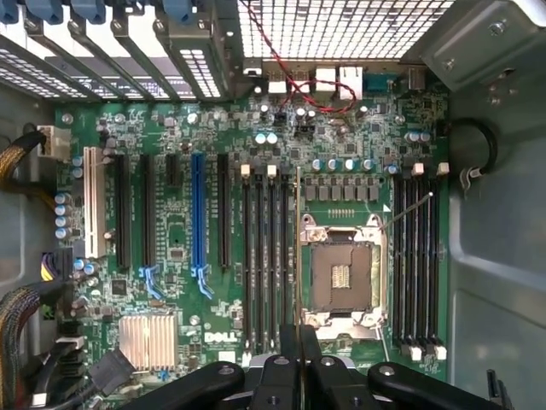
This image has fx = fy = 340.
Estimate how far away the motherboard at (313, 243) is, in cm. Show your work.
Actual span ≈ 31.0 cm
Edge pixels: (73, 256), (446, 237)
Span in the image = √((446 - 73)² + (256 - 237)²) = 373 px
Distance = focal length × actual span / span in the image = 340 × 31.0 / 373 = 28.3 cm
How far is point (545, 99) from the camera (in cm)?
18.4
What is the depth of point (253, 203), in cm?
27.6
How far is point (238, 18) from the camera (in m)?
0.18
